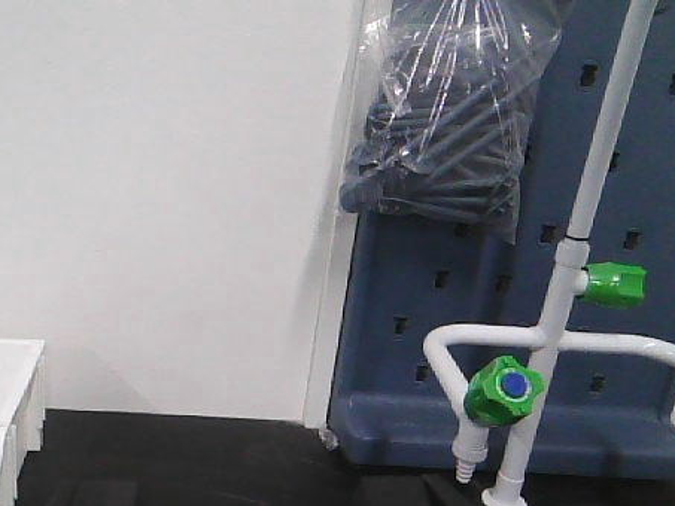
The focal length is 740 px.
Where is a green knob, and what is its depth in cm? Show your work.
Location: (504, 387)
Opposite edges: (482, 424), (521, 364)
Size in the image = √((521 - 482)² + (424 - 364)²) = 72 px
Real size ≈ 4.9 cm
Depth = focal length × real size / size in the image = 740 × 4.9 / 72 = 50.4 cm
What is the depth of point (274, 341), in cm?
83.4
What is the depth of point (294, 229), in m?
0.784
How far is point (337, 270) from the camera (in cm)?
79.1
